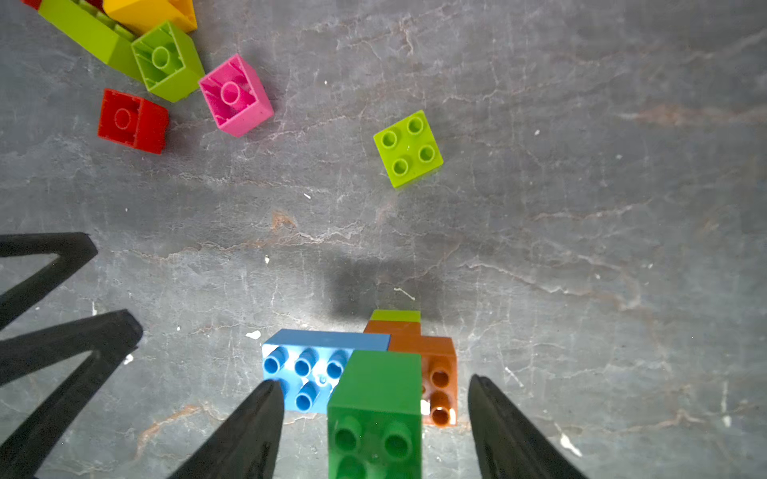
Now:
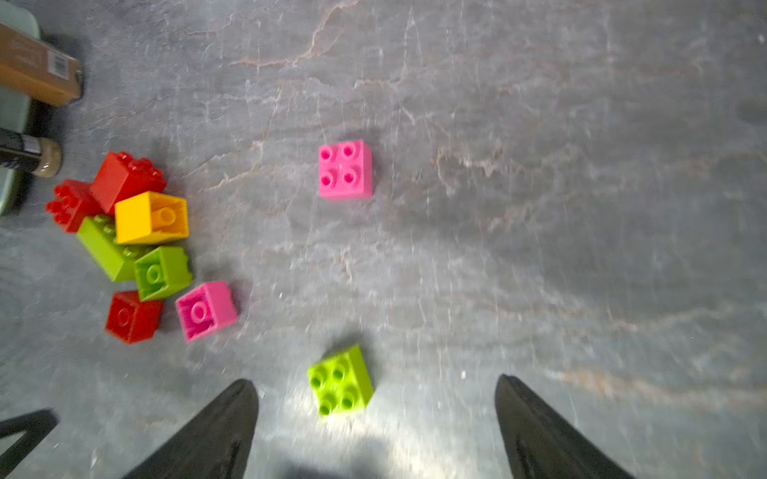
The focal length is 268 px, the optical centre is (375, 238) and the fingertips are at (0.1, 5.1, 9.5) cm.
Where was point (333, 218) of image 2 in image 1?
out of view
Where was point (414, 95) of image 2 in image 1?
out of view
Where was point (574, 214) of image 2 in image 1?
out of view
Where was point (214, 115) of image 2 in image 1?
out of view
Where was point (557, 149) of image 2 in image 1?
out of view
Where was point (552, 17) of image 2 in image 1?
out of view
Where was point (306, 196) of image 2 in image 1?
out of view
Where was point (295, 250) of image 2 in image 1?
[343, 26]
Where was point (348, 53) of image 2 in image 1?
out of view
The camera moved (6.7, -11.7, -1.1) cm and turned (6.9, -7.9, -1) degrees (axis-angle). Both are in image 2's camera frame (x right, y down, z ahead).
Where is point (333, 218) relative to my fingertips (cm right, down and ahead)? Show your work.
Same point in image 1: out of view, so can't triangulate
Depth ≈ 19.6 cm
Right of the camera = (x - centre x) × depth / focal length = (333 - 375) × 19.6 / 268 = -3.1 cm
Down from the camera = (y - centre y) × depth / focal length = (218 - 238) × 19.6 / 268 = -1.5 cm
From the fingertips = (right, down, depth) - fingertips = (-3.1, -1.5, 19.6) - (0.1, 5.1, 9.5) = (-3.2, -6.6, 10.1) cm
Would closing now pinch that exact spot? no
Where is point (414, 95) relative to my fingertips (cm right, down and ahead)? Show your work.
Same point in image 1: out of view, so can't triangulate
Depth ≈ 18.3 cm
Right of the camera ≈ 2.7 cm
Down from the camera ≈ -9.1 cm
From the fingertips = (right, down, depth) - fingertips = (2.7, -9.1, 18.3) - (0.1, 5.1, 9.5) = (2.6, -14.2, 8.8) cm
Would closing now pinch that exact spot? no
